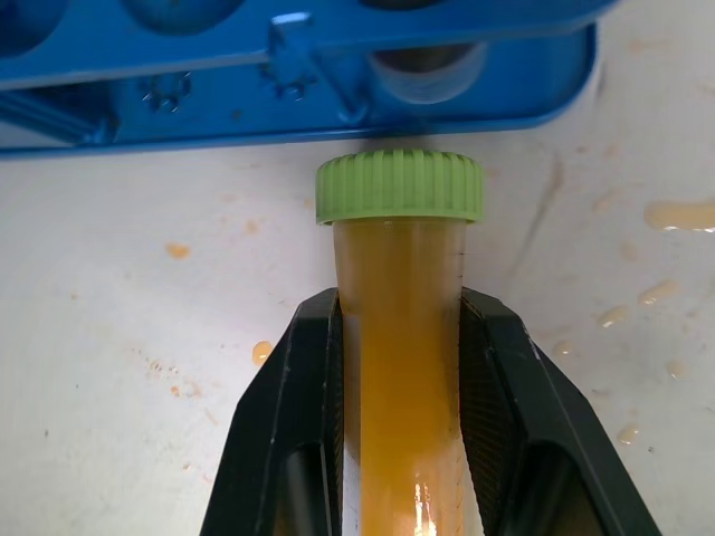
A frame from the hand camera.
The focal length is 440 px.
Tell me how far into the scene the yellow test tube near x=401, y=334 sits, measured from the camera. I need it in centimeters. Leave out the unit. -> 8.3
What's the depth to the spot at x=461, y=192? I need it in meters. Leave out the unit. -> 0.081
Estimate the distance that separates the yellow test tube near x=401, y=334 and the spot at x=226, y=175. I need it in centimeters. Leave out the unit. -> 6.8
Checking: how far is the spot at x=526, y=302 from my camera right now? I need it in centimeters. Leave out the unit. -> 10.7
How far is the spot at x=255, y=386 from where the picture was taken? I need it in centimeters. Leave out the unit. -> 6.7
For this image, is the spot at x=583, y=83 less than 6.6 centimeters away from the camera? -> No.
